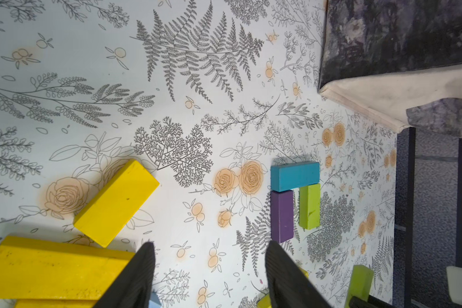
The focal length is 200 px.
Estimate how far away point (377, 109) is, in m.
0.339
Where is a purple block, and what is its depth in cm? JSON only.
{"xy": [281, 199], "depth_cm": 25.3}
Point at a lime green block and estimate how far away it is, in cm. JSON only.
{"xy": [310, 193], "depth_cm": 28.6}
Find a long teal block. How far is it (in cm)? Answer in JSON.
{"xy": [293, 175], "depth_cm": 26.5}
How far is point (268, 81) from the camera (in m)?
0.259
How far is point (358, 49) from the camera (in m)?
0.296
